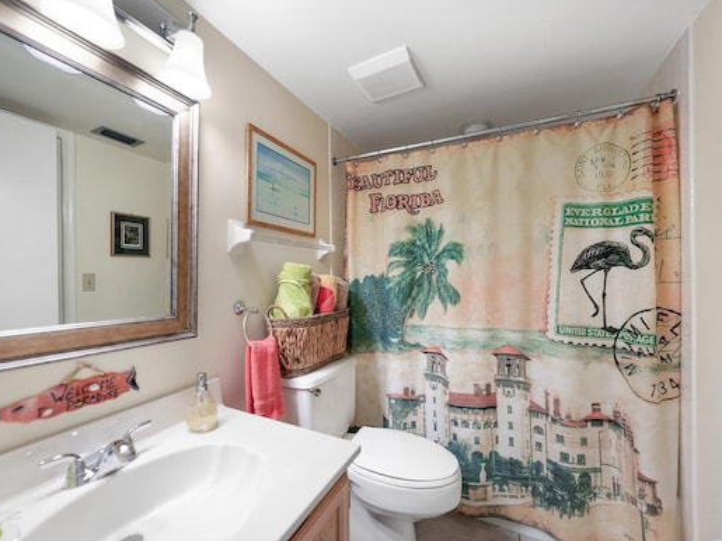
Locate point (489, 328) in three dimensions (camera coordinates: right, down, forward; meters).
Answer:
(0.58, 0.27, 1.45)

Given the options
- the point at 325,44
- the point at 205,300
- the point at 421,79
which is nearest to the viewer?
the point at 205,300

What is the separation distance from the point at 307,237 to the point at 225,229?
48 cm

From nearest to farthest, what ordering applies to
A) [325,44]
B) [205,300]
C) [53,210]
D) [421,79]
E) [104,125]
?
[53,210]
[104,125]
[205,300]
[325,44]
[421,79]

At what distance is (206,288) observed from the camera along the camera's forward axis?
1.00m

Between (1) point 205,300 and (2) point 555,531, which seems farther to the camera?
(2) point 555,531

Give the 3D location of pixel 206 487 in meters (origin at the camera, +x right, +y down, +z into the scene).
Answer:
(-0.40, 0.56, 0.74)

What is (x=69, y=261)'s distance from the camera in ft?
2.24

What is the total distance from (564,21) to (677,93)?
1.70ft

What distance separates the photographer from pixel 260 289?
123 cm

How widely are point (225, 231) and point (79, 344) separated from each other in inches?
21.3

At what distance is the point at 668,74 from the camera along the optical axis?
134 centimetres

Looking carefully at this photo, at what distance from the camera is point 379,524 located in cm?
117

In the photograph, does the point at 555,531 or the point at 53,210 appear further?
the point at 555,531

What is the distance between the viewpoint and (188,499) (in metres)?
0.71

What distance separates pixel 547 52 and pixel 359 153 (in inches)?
42.3

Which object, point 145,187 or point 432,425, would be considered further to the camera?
point 432,425

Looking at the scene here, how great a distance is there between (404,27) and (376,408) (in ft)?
5.54

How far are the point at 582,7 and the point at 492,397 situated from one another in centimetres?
150

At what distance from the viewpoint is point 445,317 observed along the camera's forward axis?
151 cm

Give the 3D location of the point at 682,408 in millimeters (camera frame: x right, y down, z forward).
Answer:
(1169, 513, 1200)

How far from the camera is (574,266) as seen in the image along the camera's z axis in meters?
1.34

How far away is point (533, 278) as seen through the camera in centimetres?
141
